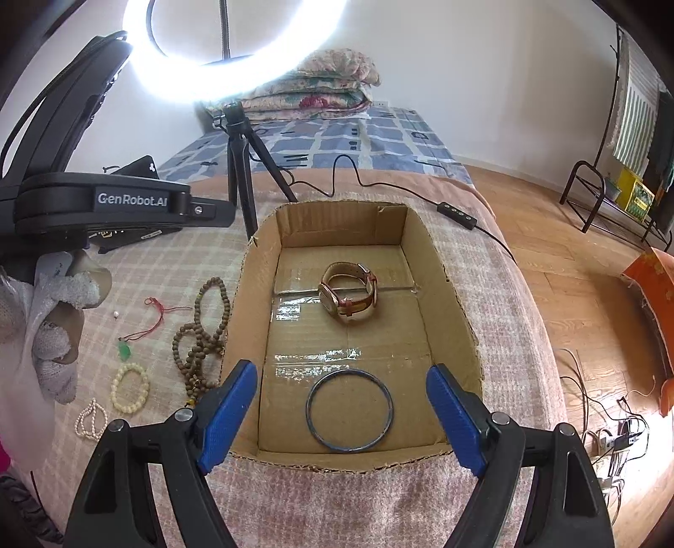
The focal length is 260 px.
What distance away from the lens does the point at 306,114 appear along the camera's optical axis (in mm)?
885

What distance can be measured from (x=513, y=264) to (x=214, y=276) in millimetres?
420

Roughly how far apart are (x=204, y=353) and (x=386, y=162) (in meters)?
0.546

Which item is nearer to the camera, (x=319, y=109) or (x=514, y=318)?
(x=514, y=318)

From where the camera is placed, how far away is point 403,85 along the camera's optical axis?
108.9 centimetres

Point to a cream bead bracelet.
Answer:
(129,388)

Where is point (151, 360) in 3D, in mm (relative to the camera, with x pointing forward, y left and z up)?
(221, 205, -73)

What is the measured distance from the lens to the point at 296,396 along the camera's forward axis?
20.1cm

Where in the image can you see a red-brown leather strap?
(349,293)

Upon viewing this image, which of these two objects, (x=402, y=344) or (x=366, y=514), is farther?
(x=402, y=344)

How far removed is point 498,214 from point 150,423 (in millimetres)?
1337

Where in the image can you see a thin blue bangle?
[350, 416]

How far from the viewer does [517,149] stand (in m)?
1.212

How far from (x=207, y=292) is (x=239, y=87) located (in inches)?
9.74

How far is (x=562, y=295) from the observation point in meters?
0.696

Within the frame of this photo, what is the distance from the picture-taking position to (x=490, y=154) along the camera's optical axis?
1302 millimetres

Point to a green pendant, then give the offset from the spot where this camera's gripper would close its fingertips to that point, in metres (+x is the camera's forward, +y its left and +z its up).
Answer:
(124, 350), offset (0.095, 0.256, -0.031)

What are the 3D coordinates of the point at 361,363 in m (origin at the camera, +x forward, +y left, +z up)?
(0.221, -0.020, -0.062)

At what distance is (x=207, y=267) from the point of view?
1.021 feet

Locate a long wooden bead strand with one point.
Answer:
(202, 333)

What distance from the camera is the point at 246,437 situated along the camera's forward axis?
15.9 centimetres

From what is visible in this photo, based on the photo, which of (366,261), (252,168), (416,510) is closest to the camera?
(416,510)

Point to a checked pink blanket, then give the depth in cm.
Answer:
(485, 270), 30.1 cm
